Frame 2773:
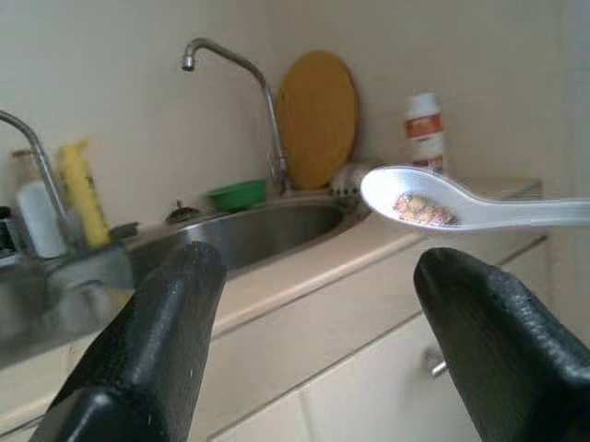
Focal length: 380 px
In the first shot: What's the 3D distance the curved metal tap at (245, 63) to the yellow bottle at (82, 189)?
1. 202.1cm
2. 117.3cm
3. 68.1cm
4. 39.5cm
4
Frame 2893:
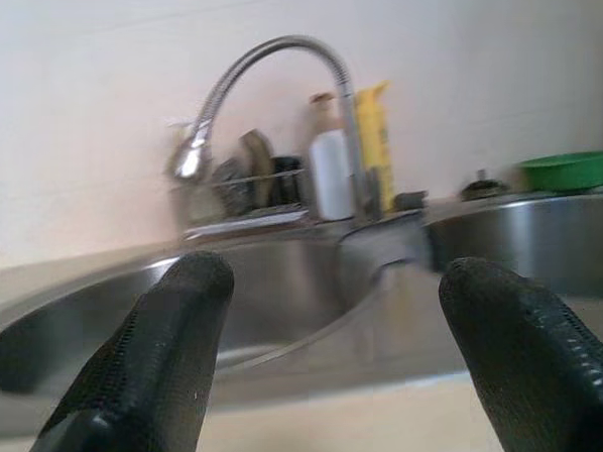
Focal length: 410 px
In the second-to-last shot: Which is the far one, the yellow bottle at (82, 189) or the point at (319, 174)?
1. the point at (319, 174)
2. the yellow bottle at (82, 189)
1
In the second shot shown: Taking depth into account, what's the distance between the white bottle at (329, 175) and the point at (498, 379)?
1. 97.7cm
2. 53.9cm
2
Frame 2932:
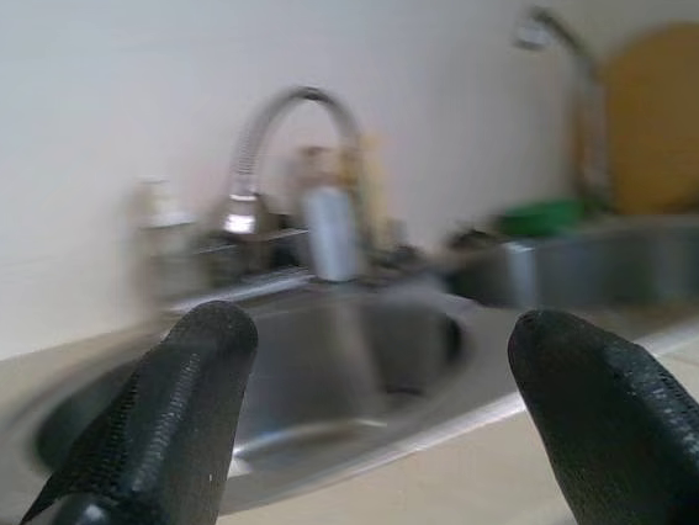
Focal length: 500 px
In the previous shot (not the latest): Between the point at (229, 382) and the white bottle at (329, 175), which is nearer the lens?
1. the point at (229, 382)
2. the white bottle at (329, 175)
1
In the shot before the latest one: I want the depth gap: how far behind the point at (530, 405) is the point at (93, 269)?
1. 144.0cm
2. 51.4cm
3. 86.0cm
2
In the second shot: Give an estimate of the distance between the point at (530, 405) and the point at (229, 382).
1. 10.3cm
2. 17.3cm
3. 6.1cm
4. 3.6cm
2
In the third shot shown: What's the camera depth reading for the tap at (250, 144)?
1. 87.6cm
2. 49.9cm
2
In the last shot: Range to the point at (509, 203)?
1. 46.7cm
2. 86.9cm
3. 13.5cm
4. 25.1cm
2
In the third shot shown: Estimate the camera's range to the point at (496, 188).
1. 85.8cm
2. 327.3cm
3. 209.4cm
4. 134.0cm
1
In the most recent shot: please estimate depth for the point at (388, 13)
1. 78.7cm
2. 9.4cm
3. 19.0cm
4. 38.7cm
1
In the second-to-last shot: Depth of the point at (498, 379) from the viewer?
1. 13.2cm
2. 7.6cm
2
